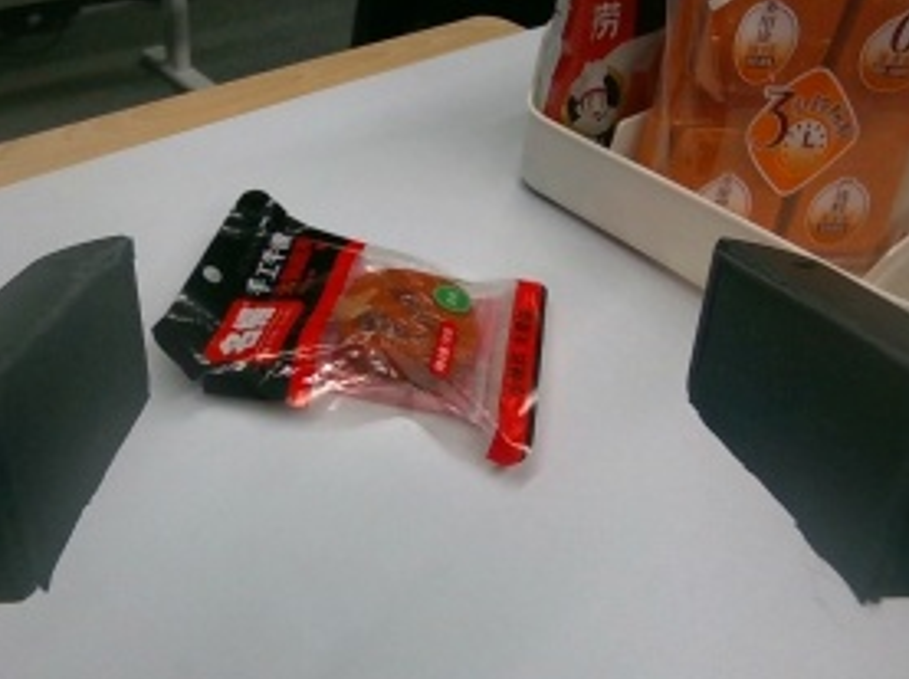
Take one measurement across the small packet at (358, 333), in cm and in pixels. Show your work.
Real span ≈ 15.2 cm
Opposite edges: (190, 277), (536, 392)
Apparent span = √((536 − 190)² + (392 − 277)²) = 365 px
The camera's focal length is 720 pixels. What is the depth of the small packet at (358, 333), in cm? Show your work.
Depth = focal length × real span ÷ apparent span = 720 × 15.2 ÷ 365 = 30.0 cm
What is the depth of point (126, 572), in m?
0.224
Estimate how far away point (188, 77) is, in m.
1.834
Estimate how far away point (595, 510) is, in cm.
26.2
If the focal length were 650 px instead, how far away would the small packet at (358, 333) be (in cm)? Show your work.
Depth = focal length × real span ÷ apparent span = 650 × 15.2 ÷ 365 = 27.1 cm
